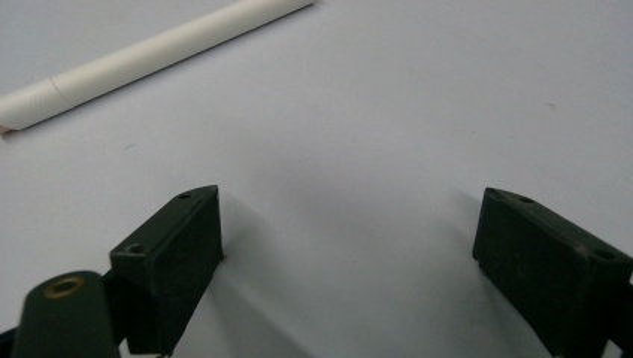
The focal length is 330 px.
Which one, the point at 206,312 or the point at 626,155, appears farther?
the point at 626,155

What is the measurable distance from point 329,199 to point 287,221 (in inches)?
0.63

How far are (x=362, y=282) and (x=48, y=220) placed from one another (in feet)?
0.345

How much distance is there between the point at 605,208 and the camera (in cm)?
10.8

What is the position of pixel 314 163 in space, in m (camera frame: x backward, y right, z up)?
(-0.117, -0.001, 0.006)

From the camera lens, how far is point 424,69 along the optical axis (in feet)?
0.457

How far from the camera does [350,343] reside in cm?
8.9

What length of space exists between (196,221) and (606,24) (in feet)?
0.655

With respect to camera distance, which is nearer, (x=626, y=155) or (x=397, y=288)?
(x=397, y=288)

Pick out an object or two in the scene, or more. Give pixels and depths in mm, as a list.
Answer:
- stick [148,57]: 133 mm

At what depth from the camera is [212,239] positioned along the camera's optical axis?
82 mm

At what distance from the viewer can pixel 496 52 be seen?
14.4 centimetres

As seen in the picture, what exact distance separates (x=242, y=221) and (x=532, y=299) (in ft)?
0.265

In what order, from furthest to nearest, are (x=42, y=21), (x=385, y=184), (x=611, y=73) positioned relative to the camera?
(x=42, y=21) → (x=611, y=73) → (x=385, y=184)

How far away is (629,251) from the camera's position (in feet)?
0.332

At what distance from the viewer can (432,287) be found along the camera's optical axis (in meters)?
0.096

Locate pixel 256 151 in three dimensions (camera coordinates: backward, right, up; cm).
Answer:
(-12.0, -2.2, 1.0)

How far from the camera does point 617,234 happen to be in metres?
0.103
